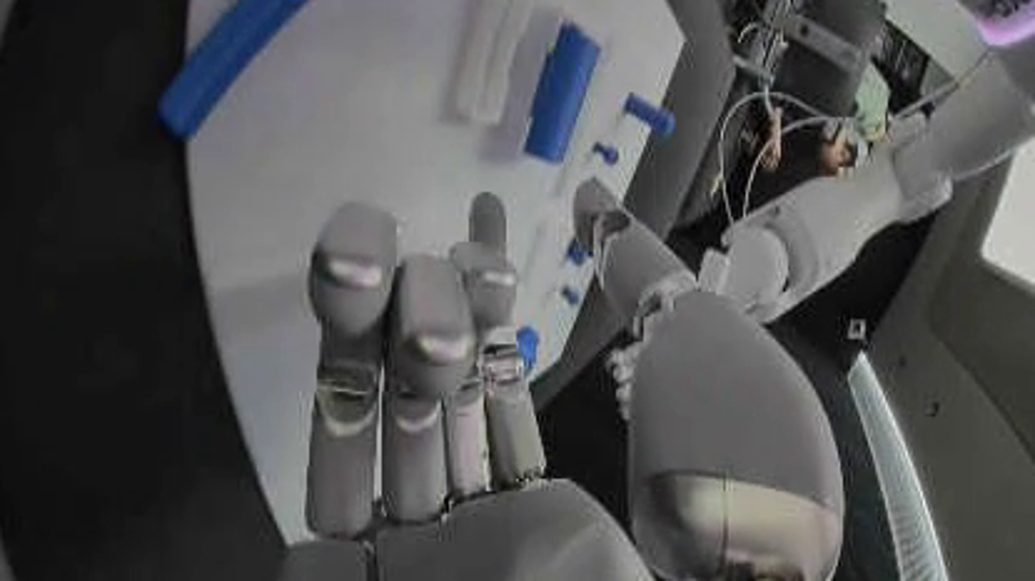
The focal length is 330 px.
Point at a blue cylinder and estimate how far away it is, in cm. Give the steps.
Position in the image: (557, 91)
Edge pixels: (536, 85), (584, 101)
Apparent size = sqrt((584 - 536)**2 + (101 - 85)**2) = 51 px
Real size ~ 2.8 cm
Distance from the camera = focal length * real size / apparent size = 330 * 2.8 / 51 = 18.1 cm
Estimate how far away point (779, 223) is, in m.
0.362
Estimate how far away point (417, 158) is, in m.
0.146
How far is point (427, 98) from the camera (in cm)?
13.5
